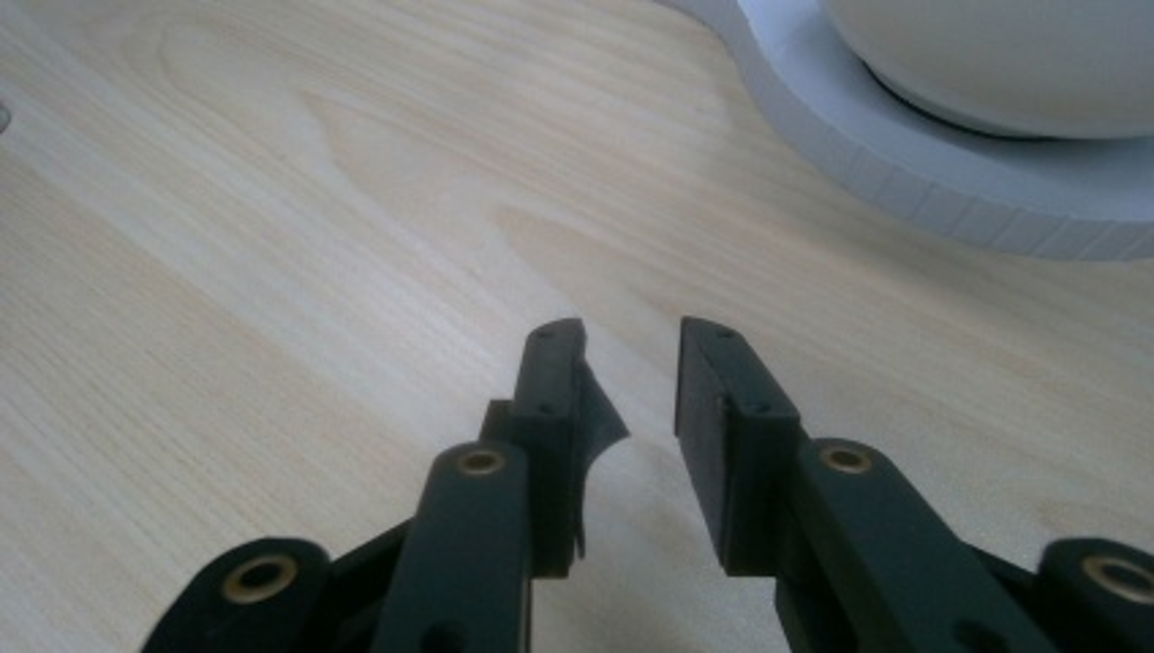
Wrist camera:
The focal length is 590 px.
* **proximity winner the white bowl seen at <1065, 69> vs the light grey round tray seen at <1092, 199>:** The white bowl.
